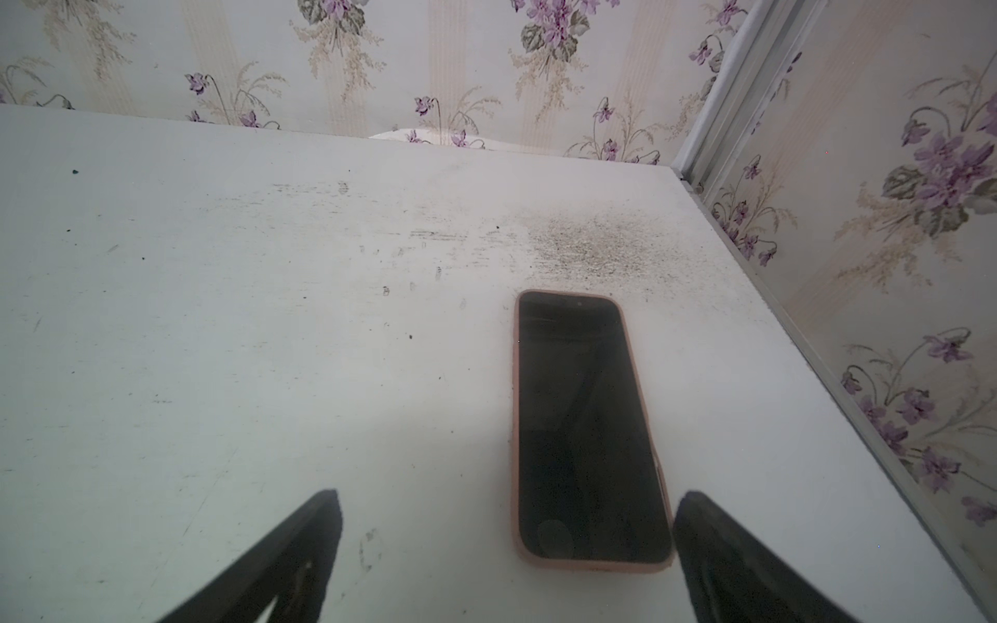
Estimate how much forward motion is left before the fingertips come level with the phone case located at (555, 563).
Counting only the direction the gripper points, the phone case located at (555, 563) is ahead of the jaw tips by 1.0 in.
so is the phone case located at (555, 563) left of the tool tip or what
No
